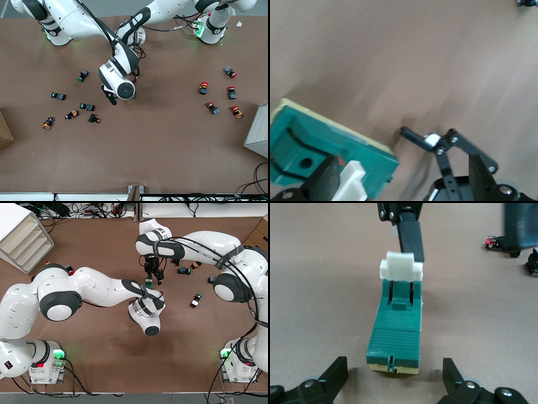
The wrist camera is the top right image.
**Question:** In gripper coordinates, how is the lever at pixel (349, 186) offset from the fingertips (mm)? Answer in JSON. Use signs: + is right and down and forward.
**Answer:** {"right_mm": -34, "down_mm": 7, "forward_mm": -25}

